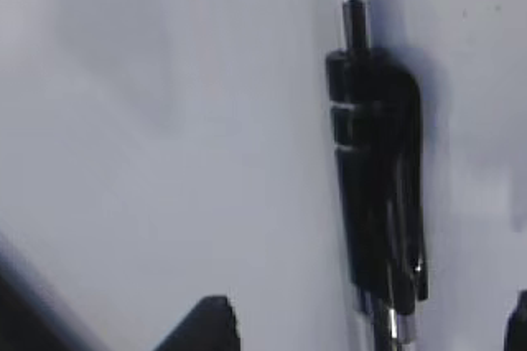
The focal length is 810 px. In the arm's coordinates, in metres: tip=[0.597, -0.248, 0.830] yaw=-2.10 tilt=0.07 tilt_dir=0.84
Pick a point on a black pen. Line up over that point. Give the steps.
Black pen: pixel (376, 101)
Going straight down, the gripper lands at: (372, 241)
Offset right in the image ≈ 0.001 m
Offset up in the image ≈ 0.025 m
Image right, in the arm's axes = (cos(yaw), sin(yaw)) = (cos(-2.10), sin(-2.10)) = (-0.505, -0.863)
Image up, in the arm's axes = (-sin(yaw), cos(yaw)) = (0.863, -0.505)
Move = offset right × image right + offset up × image up = 0.001 × (-0.505, -0.863) + 0.025 × (0.863, -0.505) = (0.021, -0.013) m
Target = tip + move = (0.597, -0.248) + (0.021, -0.013) = (0.618, -0.261) m
Length of the move = √(0.021² + (-0.013)²) = 0.025 m
Lined up to begin with (within 0.02 m)? 0.025 ≥ 0.02, so no
